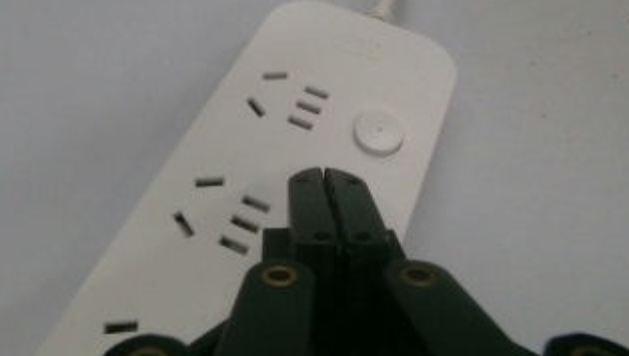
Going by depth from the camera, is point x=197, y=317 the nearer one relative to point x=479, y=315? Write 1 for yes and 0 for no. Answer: 0
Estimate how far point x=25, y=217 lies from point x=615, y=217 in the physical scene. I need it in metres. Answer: 0.202
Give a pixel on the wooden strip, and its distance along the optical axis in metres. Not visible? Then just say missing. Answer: missing
